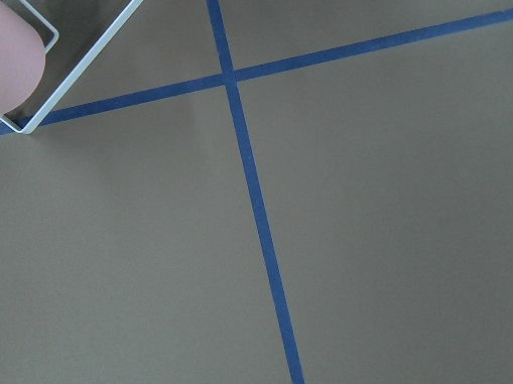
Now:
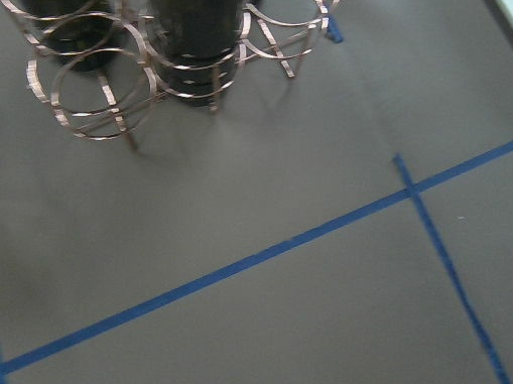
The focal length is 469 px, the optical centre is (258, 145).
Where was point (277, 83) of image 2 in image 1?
out of view
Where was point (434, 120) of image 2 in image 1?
out of view
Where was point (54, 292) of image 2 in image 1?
[287, 10]
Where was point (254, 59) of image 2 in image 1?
out of view
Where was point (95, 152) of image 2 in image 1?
out of view
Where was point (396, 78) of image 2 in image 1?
out of view
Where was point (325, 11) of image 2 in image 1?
out of view
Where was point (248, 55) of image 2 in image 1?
out of view
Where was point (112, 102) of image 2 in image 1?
out of view
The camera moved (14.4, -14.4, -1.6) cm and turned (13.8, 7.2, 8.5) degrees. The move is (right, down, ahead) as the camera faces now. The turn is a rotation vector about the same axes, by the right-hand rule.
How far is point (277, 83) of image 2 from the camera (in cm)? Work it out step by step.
Match in image 1: out of view, so can't triangulate
Estimated depth ≈ 48.9 cm
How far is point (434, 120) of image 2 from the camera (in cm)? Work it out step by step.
Match in image 1: out of view, so can't triangulate
Estimated depth ≈ 49.3 cm
